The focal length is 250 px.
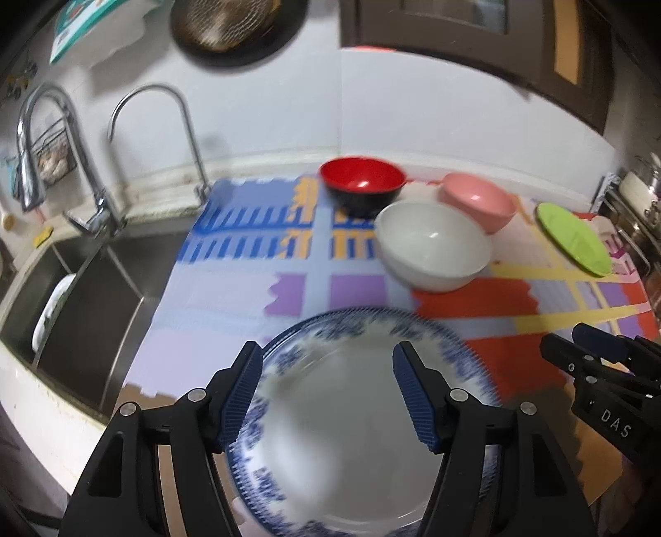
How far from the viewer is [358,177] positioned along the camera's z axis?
36.6 centimetres

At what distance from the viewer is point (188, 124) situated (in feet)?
0.909

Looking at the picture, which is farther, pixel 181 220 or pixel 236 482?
pixel 181 220

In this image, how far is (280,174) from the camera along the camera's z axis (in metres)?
0.426

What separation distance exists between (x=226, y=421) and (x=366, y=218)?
1.075 ft

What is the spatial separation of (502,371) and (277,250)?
29.1 centimetres

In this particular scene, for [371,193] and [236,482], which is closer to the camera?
[236,482]

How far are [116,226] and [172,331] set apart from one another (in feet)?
1.235

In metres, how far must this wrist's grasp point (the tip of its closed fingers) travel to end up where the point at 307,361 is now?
0.084

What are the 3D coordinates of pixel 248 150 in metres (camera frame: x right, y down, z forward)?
(-0.145, -0.239, 0.404)

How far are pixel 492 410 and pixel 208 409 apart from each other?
9.5cm

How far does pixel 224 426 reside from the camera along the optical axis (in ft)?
0.214

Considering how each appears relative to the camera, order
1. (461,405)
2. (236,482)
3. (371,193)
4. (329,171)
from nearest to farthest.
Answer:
(461,405)
(236,482)
(371,193)
(329,171)

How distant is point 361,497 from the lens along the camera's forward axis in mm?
133

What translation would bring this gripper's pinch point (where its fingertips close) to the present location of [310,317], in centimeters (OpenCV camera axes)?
(-1.5, -0.2, 9.5)

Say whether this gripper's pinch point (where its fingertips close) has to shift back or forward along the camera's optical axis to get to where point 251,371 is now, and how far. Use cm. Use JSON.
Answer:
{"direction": "back", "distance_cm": 3.4}

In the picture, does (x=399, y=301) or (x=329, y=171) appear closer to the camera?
(x=399, y=301)

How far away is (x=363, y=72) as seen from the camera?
0.977 ft

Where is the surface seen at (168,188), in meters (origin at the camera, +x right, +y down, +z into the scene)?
(-0.335, -0.195, 0.435)

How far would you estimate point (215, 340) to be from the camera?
228 mm

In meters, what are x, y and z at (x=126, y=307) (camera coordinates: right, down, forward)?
(-0.479, 0.065, 0.464)

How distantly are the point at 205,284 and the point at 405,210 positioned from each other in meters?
0.255

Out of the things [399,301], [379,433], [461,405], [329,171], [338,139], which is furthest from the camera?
[338,139]

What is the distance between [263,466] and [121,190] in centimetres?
63.2

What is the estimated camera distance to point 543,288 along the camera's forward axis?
257 mm

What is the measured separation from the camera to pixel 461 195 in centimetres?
36.3

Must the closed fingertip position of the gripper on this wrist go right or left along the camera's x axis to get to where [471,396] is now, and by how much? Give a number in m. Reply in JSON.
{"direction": "right", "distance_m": 0.049}
